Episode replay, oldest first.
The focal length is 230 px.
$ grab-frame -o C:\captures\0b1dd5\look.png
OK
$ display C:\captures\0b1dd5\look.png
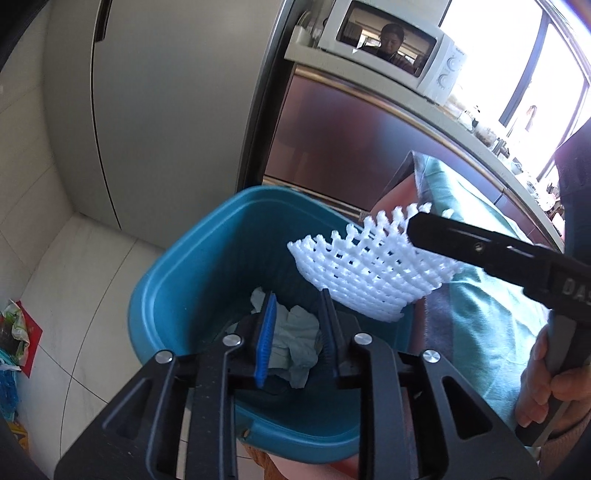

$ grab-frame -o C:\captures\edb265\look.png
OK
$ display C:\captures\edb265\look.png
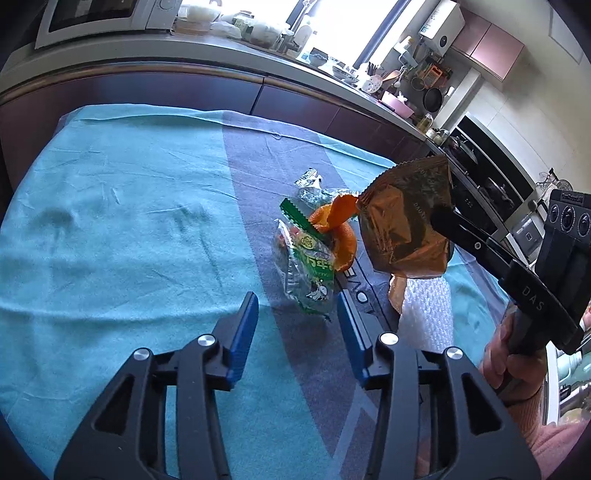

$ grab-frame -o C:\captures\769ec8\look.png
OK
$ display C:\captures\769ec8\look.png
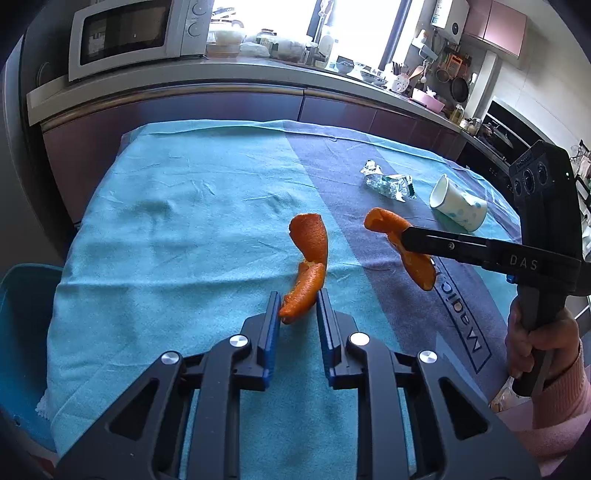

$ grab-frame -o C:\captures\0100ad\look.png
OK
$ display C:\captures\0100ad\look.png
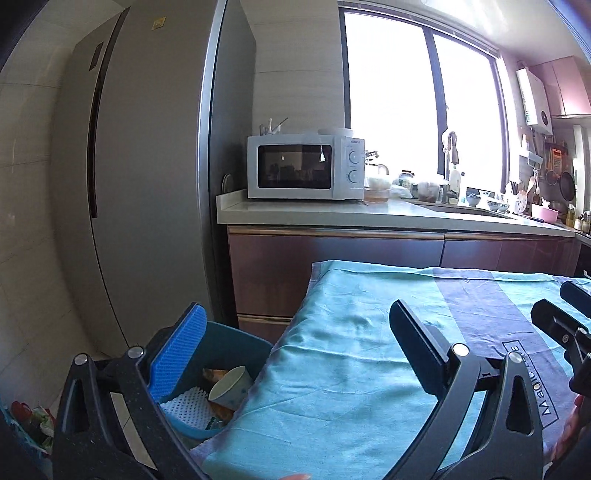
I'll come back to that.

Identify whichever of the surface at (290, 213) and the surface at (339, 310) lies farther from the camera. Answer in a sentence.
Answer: The farther one is the surface at (290, 213).
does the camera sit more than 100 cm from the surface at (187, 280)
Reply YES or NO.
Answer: NO
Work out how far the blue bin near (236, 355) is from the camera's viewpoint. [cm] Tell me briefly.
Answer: About 34.1 cm.
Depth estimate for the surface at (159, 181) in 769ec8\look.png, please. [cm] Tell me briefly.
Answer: About 18.2 cm from the camera.
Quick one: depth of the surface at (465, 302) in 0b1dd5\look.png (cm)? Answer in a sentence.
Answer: Its depth is about 12.6 cm.
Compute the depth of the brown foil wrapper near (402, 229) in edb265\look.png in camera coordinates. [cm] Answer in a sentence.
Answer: The camera is 15.7 cm from the brown foil wrapper near (402, 229) in edb265\look.png.
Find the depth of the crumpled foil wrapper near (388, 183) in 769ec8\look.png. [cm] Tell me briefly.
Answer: Approximately 25.4 cm.
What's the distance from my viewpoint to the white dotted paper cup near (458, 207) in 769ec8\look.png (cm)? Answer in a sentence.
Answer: The depth is 23.8 cm.
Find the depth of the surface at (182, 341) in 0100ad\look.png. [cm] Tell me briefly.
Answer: About 8.1 cm.
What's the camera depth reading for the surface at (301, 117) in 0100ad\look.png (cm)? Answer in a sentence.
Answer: I'd say 108.3 cm.
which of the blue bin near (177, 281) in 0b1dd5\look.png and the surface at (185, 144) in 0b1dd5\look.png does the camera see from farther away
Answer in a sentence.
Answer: My answer is the surface at (185, 144) in 0b1dd5\look.png.
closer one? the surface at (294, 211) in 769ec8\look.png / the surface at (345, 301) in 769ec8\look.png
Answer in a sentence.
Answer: The surface at (345, 301) in 769ec8\look.png is closer.
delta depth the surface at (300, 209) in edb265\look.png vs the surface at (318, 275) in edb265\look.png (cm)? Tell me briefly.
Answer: Estimated 8.9 cm.
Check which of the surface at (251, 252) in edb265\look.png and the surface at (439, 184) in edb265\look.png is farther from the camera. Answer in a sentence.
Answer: The surface at (251, 252) in edb265\look.png is further away.
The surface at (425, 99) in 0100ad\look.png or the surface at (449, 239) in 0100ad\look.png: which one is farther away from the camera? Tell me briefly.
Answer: The surface at (425, 99) in 0100ad\look.png, by depth.
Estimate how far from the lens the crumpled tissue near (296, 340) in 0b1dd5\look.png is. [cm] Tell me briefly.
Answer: 27.5 cm, roughly.
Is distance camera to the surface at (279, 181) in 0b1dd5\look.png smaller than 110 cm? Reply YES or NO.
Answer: YES
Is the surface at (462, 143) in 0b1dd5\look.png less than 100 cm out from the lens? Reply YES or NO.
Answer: YES
